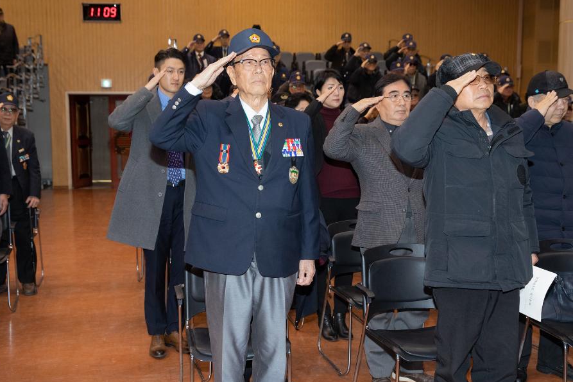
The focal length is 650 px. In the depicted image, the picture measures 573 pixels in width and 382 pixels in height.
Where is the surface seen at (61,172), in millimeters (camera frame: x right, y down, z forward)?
(-5258, -433, 15114)

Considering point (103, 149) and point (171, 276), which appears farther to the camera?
point (103, 149)

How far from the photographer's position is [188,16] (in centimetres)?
1507

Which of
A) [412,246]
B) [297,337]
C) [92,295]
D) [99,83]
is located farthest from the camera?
[99,83]

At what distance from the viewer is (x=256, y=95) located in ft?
8.89

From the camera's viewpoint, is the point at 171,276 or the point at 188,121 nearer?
the point at 188,121

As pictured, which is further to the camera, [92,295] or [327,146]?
[92,295]

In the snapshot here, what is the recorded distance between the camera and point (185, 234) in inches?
153

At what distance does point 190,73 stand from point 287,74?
1671mm

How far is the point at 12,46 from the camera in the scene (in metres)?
13.3

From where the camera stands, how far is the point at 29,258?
573 centimetres

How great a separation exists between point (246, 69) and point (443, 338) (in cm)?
139

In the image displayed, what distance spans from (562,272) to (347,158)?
1.33 meters

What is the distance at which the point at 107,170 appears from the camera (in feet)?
52.7

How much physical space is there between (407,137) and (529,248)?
2.42ft

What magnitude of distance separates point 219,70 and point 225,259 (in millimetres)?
753

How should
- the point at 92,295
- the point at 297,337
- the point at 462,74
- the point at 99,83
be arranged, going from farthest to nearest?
the point at 99,83 > the point at 92,295 > the point at 297,337 > the point at 462,74

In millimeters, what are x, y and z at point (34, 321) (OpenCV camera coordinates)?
(-1954, 1017, 5004)

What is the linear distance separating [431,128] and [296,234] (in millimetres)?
722

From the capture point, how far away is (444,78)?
105 inches

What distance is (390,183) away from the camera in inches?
147

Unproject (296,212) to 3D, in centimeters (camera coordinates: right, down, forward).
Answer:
(4, 9, 278)

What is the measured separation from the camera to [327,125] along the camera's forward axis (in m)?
4.99
